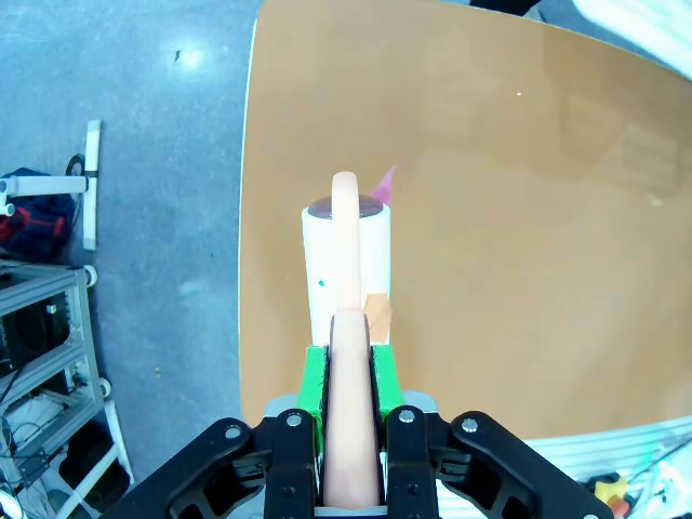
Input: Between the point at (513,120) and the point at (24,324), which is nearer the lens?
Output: The point at (513,120).
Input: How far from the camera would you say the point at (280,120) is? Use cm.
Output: ~45.1 cm.
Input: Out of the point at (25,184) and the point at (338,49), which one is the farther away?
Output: The point at (25,184).
